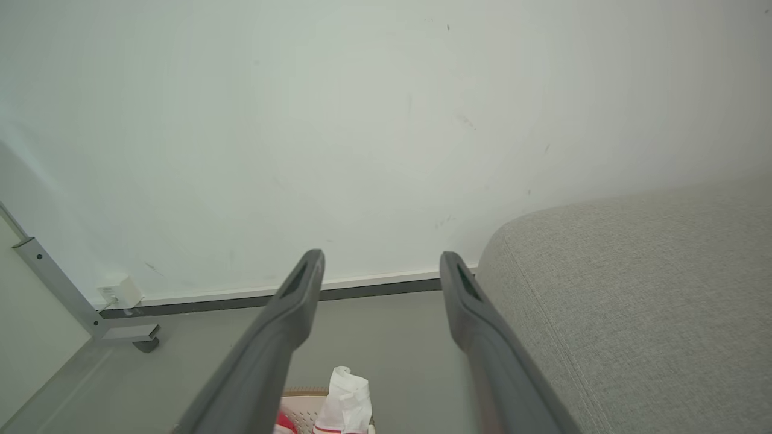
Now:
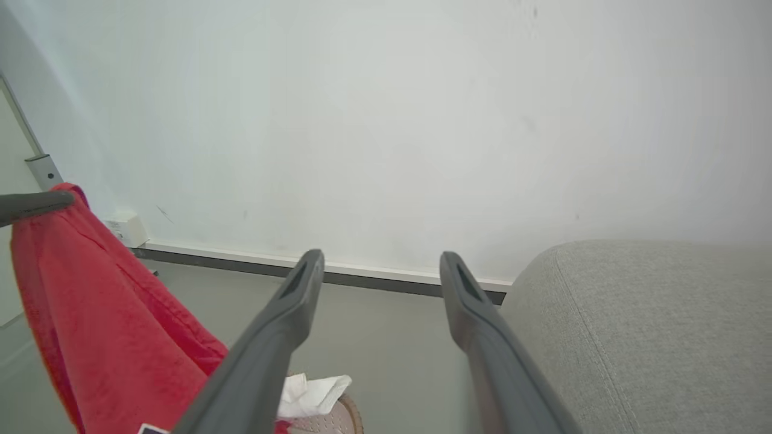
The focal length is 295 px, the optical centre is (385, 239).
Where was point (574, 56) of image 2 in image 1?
[489, 58]
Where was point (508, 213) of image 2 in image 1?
[467, 203]
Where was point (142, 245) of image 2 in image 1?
[138, 303]
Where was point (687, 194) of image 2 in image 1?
[617, 153]
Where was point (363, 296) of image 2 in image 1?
[357, 306]
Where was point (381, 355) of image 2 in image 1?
[382, 355]
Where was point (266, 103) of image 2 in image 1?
[229, 149]
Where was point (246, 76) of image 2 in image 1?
[206, 129]
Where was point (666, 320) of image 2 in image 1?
[588, 266]
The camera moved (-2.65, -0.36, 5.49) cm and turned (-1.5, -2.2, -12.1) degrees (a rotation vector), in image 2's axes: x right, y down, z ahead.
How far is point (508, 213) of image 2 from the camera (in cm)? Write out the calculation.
Match in image 1: (467, 203)
Lens distortion: small
Corrected for the turn = (467, 203) rotated by (1.5, 2.2, 12.1) degrees = (486, 214)
Shift in x = 486 − 508 = -22 px
Pixels from centre = 486 − 385 = 101 px
Depth = (focal length × move right − pixels from centre × move ahead) / shift = (295 × (-2.65) − 101 × 5.49) / (-22) = (-781.75 − 554.49) / (-22) = -1336.24 / (-22) = 60.7 cm
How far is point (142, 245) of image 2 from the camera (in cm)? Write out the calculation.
Match in image 1: (138, 303)
Lens distortion: small
Corrected for the turn = (138, 303) rotated by (1.5, 2.2, 12.1) degrees = (151, 243)
Shift in x = 151 − 142 = 9 px, too small to triangulate
Estimated depth ≈ 87.0 cm
